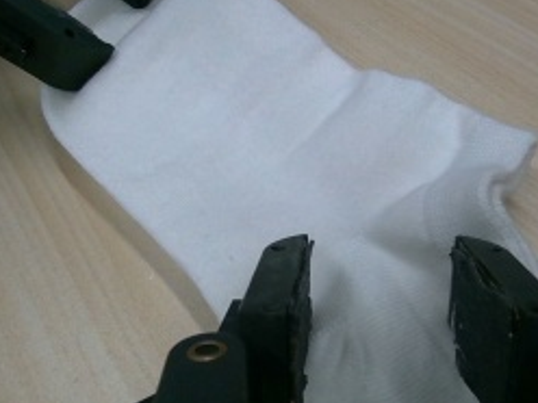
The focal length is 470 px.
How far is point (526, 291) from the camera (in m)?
0.073
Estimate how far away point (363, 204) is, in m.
0.109
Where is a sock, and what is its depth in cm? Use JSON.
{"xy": [239, 124], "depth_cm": 13.3}
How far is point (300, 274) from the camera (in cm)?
8.0
